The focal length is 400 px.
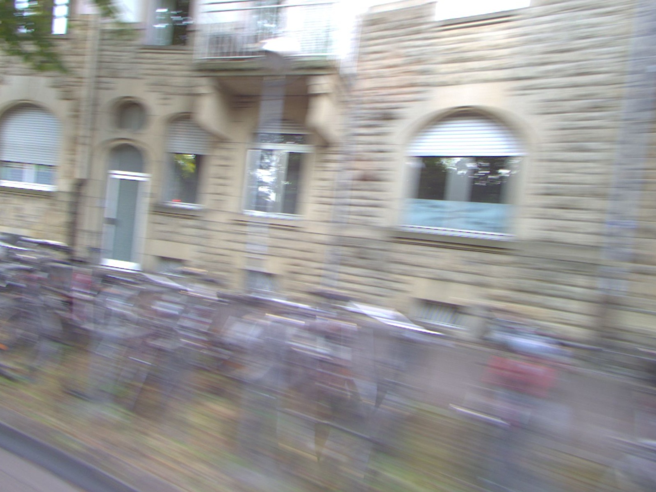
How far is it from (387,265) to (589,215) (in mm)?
3056

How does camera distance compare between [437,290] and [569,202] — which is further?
[437,290]

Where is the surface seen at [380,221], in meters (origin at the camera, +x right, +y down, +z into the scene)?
(0.94, -0.42, 7.32)

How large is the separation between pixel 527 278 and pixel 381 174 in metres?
2.90

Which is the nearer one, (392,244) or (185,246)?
(392,244)

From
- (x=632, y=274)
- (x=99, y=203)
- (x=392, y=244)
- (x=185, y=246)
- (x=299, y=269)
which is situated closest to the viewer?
(x=632, y=274)

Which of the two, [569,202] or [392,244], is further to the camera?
[392,244]

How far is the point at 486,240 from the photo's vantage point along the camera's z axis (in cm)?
638

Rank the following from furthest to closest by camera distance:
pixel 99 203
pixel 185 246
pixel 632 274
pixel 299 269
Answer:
pixel 99 203, pixel 185 246, pixel 299 269, pixel 632 274

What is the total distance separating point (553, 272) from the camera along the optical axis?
6.02 m

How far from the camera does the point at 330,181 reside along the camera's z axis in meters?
7.94

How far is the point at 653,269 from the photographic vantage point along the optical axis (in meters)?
5.53

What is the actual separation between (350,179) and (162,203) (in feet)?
15.0

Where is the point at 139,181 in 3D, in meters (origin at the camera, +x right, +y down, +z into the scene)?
(-4.45, -1.46, 9.48)

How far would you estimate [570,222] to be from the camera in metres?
6.00

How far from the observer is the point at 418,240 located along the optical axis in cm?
687

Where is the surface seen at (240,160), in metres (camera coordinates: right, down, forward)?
(-1.86, -1.74, 8.58)

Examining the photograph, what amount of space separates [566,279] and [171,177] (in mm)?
8415

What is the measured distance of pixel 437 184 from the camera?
31.7 feet

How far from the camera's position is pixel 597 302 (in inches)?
231

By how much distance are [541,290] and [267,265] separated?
4.91m

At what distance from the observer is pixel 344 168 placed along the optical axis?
771 centimetres

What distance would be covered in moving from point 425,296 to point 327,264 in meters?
2.01
